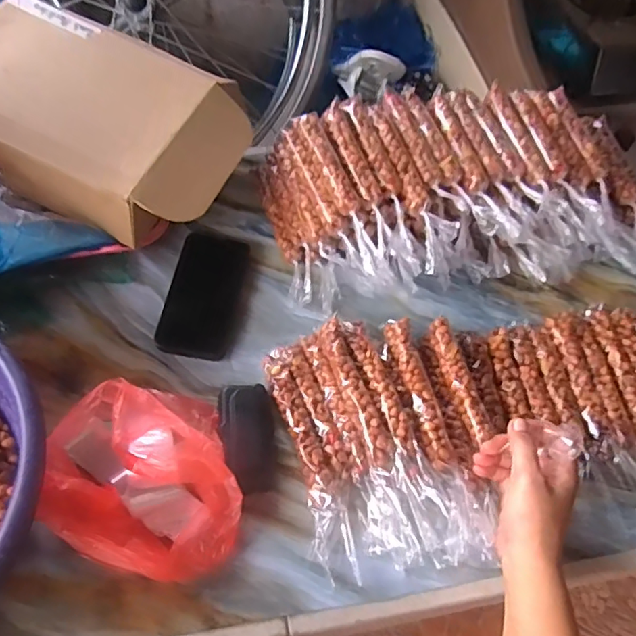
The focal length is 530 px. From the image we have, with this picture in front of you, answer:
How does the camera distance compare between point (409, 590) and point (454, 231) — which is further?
point (454, 231)

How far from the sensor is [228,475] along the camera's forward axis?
1.432ft

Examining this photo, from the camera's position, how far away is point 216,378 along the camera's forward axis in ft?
1.772

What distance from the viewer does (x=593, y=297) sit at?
675mm

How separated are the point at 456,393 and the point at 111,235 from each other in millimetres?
398

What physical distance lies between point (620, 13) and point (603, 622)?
4.622ft

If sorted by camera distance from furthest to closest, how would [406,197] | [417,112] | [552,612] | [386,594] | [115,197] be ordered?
[417,112] > [406,197] > [115,197] > [386,594] > [552,612]

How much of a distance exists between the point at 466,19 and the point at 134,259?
730 millimetres

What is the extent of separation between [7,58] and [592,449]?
71.6 centimetres

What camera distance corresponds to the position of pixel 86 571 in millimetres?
399

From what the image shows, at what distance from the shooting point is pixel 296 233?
62.7 cm

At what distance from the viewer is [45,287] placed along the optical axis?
56.4 centimetres

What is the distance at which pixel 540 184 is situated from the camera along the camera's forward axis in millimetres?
630

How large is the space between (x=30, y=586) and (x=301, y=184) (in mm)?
488

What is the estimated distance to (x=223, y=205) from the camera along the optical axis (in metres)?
0.679

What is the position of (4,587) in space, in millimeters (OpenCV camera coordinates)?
(-255, 218, 379)

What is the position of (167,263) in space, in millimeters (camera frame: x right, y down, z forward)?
(-177, -61, 615)

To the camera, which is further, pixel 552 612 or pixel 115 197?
pixel 115 197

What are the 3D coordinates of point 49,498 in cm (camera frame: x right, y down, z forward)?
(-21.7, 14.4, 38.9)

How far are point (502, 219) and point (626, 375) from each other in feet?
0.683

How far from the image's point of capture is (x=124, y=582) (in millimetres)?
396

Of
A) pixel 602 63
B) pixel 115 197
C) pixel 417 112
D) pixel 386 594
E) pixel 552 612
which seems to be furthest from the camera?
pixel 602 63
